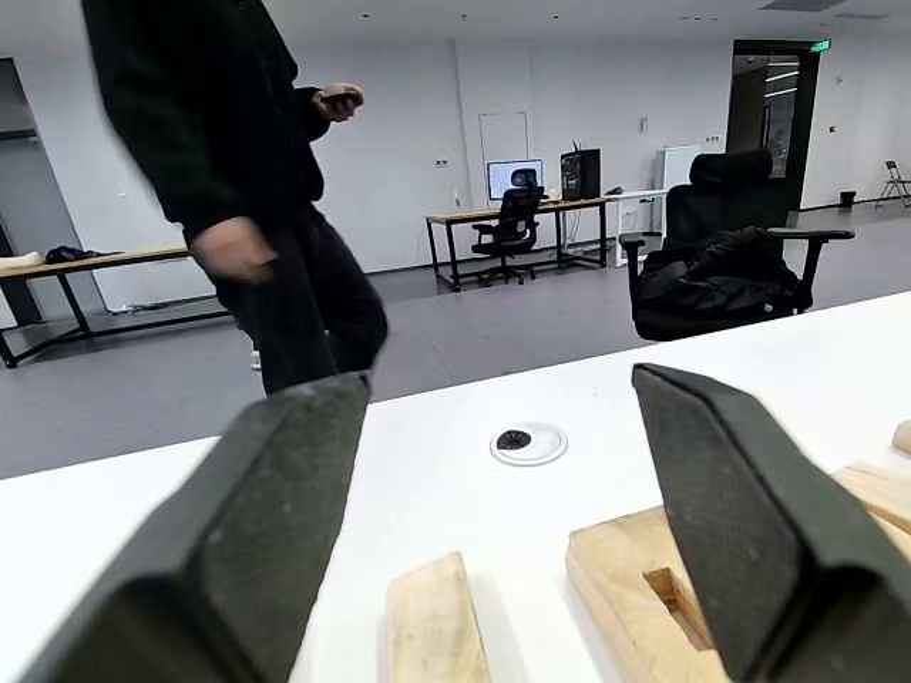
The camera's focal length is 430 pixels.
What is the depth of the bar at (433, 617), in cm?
21.0
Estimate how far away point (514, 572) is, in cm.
23.1
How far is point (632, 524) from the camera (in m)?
0.23
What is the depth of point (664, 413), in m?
0.08
